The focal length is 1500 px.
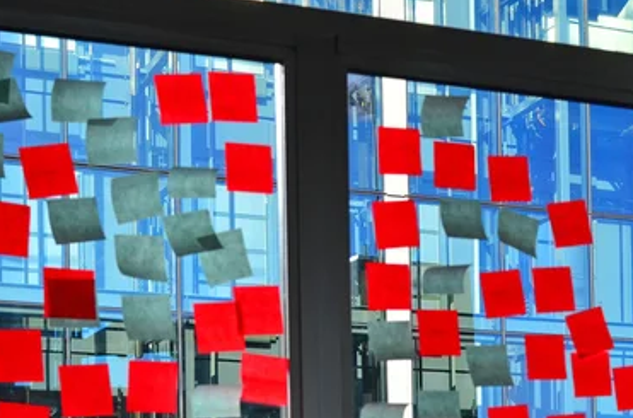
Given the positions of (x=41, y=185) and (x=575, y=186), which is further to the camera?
(x=575, y=186)

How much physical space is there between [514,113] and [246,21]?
1.97 ft

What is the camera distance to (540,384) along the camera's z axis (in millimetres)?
2949

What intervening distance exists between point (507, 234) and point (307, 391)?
53cm

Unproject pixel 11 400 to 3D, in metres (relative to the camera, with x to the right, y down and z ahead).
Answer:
(-0.51, 0.32, 2.49)

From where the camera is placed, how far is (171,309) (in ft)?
8.66

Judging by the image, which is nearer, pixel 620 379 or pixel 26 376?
pixel 26 376

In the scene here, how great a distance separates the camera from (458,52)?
2931 mm

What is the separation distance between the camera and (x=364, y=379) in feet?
9.13

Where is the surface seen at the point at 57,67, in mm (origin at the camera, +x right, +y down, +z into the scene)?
(-452, -247, 2606)

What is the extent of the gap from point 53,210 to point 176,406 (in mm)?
402

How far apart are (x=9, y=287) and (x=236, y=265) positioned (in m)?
0.41

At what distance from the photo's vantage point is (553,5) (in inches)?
121

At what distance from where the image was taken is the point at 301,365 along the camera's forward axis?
2.71 m

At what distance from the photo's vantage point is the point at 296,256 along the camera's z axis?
274cm

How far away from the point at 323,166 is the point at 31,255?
571mm

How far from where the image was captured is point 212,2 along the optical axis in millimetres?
2730

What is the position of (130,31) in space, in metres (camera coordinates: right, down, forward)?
(-0.33, -0.32, 2.67)

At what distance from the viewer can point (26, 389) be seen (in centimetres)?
251

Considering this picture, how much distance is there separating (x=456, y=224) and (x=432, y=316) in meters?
0.19

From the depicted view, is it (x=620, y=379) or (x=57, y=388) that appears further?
(x=620, y=379)
